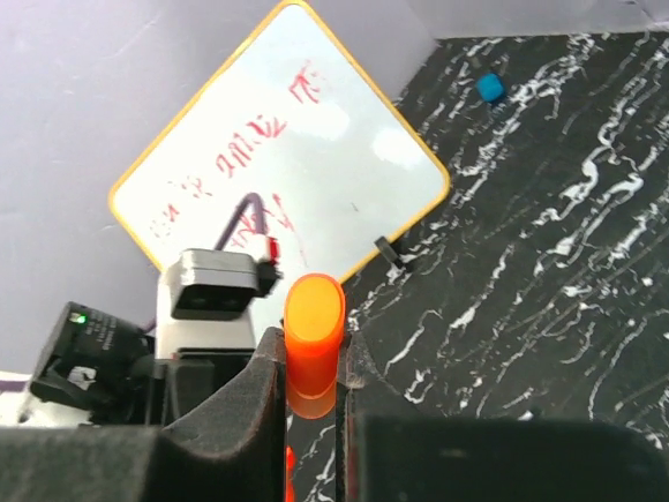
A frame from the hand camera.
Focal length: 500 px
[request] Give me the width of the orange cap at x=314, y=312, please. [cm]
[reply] ~1.4 centimetres.
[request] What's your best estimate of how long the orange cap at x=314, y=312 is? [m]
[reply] ~0.032 metres.
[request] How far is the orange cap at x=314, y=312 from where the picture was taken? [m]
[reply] ~0.128 metres.
